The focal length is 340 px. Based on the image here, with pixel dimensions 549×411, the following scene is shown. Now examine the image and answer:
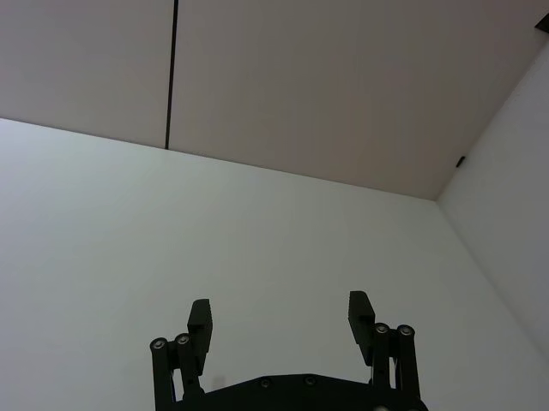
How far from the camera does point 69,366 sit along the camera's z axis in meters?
0.24

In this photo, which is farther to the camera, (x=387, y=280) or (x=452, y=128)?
(x=452, y=128)

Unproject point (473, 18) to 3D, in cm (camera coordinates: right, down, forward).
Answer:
(22.1, -20.6, 36.6)

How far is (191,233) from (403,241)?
0.897ft

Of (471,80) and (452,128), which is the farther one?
(452,128)

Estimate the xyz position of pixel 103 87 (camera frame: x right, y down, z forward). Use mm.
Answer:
(-204, -144, 407)

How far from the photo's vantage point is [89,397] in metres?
0.23

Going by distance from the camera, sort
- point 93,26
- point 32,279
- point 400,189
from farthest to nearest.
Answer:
point 400,189
point 93,26
point 32,279

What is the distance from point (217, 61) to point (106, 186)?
19.2 cm

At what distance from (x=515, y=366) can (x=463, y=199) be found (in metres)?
0.23

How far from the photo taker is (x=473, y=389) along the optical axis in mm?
313

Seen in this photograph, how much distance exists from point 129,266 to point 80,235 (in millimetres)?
62

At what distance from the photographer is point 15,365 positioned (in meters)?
0.24

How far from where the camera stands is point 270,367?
281mm

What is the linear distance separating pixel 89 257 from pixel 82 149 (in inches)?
6.66

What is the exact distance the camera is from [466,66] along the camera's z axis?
1.311ft

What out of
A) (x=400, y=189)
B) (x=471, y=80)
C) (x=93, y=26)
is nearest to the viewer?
(x=93, y=26)

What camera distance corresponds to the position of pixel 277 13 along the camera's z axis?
359 millimetres

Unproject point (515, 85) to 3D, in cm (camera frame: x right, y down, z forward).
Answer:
(30.3, -15.0, 41.6)

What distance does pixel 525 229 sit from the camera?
1.285 ft

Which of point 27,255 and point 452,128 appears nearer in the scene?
point 27,255

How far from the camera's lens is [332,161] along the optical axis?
483 mm

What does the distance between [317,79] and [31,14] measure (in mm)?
318
